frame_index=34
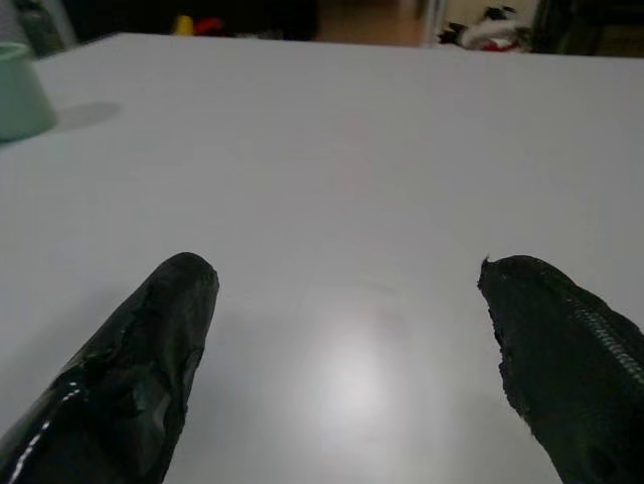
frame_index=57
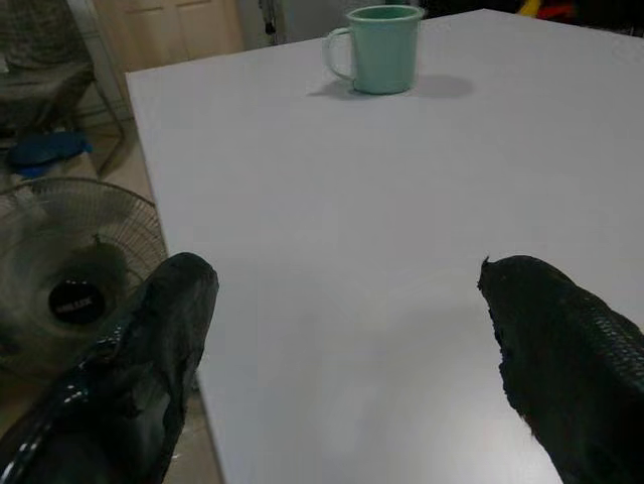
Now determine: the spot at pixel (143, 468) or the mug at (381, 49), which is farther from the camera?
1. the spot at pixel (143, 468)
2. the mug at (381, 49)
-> 2.
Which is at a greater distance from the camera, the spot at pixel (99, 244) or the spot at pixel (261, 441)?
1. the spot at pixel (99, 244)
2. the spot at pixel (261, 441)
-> 1.
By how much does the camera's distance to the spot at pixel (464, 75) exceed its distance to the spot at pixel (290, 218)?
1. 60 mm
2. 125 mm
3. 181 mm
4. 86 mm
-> 3.
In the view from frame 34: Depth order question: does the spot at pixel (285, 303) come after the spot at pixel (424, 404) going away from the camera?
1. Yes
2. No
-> 1.
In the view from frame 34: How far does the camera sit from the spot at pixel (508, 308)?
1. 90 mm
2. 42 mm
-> 1.
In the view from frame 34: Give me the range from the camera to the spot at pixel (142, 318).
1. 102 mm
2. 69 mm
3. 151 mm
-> 2.
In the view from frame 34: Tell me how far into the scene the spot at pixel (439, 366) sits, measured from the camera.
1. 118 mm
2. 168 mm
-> 2.
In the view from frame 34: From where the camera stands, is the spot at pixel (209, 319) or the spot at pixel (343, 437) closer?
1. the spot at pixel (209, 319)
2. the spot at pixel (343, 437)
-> 1.
